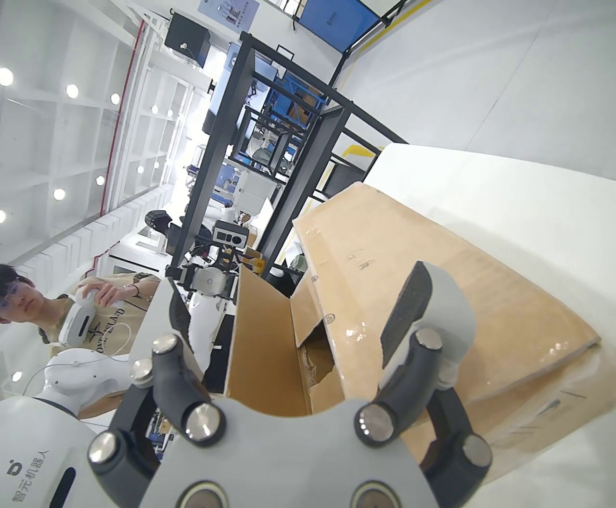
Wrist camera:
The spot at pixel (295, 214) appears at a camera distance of 82.7 centimeters.
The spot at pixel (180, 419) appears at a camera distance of 6.1 centimeters.
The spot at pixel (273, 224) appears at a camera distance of 110.2 centimeters.
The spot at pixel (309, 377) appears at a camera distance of 28.9 centimeters.
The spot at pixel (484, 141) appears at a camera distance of 98.3 centimeters.
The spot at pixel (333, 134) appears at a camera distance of 73.1 centimeters.
